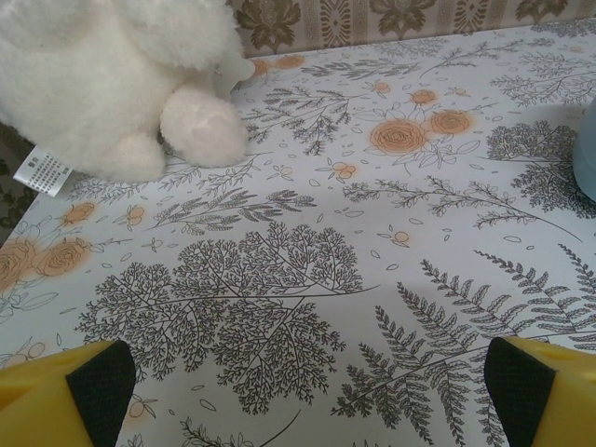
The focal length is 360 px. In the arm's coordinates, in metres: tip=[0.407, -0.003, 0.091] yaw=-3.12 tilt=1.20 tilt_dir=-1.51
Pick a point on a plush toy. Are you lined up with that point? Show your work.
Plush toy: pixel (100, 74)
Going straight down, the gripper lands at: (329, 431)
Gap right in the picture ≈ -0.121 m
Gap up in the picture ≈ 0.174 m
Picture right, in the arm's axes = (cos(yaw), sin(yaw)) = (cos(-3.12), sin(-3.12)) = (-1.000, -0.022)
Picture up, in the arm's axes = (-sin(yaw), cos(yaw)) = (0.022, -1.000)
Move = gap right × picture right + gap up × picture up = -0.121 × (-1.000, -0.022) + 0.174 × (0.022, -1.000) = (0.125, -0.171) m
Target = tip + move = (0.407, -0.003) + (0.125, -0.171) = (0.532, -0.174) m
Distance to move = √(0.125² + (-0.171)²) = 0.212 m
Lined up (within 0.02 m)? 0.212 ≥ 0.02, so no
